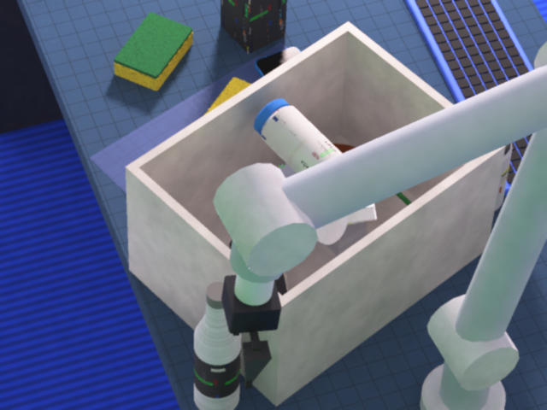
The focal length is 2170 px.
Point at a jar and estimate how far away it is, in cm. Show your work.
Position in the image: (293, 136)
Edges: (279, 154), (310, 122)
Span in pixels = √((310 − 279)² + (154 − 122)²) = 45 px
Real span ≈ 5.9 cm
Distance from the camera = focal length × real span / span in pixels = 2170 × 5.9 / 45 = 284.5 cm
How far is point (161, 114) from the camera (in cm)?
317.0
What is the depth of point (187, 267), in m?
2.836
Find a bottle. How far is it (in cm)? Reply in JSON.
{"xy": [216, 357], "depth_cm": 273.9}
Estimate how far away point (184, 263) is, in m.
2.837
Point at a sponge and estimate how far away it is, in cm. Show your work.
Position in the image: (153, 51)
Edges: (131, 35), (174, 67)
Span in pixels = √((174 − 131)² + (67 − 35)²) = 54 px
Real span ≈ 8.1 cm
Distance from the camera = focal length × real span / span in pixels = 2170 × 8.1 / 54 = 325.5 cm
